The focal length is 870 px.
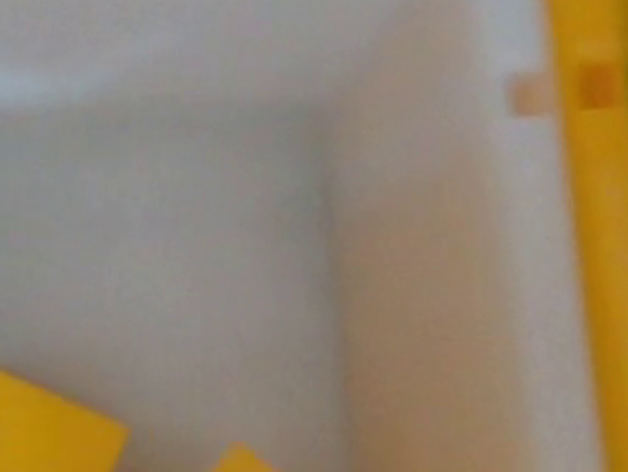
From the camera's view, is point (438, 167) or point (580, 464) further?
point (438, 167)

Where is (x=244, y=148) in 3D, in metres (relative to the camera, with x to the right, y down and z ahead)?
(-0.016, -0.020, 0.198)

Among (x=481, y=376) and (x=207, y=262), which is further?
(x=207, y=262)

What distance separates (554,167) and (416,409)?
5.4cm

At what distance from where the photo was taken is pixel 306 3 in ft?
0.483

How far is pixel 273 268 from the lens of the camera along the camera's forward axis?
0.196 m

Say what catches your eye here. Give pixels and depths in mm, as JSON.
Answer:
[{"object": "white container", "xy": [126, 20], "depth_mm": 144}]

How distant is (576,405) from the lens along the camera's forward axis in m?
0.126

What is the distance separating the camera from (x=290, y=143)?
0.660ft

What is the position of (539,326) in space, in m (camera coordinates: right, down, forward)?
(0.031, 0.013, 0.127)

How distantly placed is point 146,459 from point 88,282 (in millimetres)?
41

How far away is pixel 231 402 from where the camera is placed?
188 millimetres

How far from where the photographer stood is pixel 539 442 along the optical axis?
0.125 metres

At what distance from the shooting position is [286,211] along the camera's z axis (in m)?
0.199

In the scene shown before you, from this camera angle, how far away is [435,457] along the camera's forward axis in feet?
0.507

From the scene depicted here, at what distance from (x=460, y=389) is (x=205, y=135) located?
0.277 feet

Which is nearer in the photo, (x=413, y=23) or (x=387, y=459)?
(x=413, y=23)
